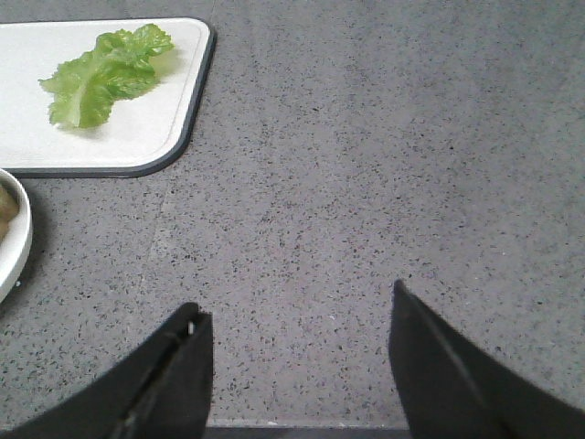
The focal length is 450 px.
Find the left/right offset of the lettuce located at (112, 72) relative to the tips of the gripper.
Left 0.177 m

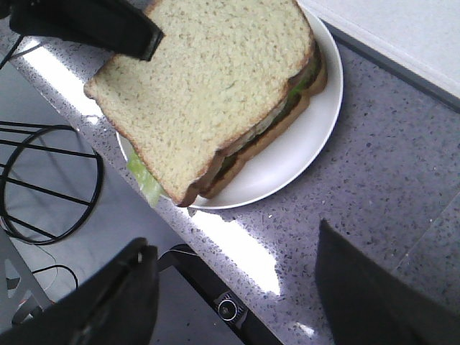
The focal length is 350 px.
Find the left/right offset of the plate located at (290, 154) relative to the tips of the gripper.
Right 0.041 m

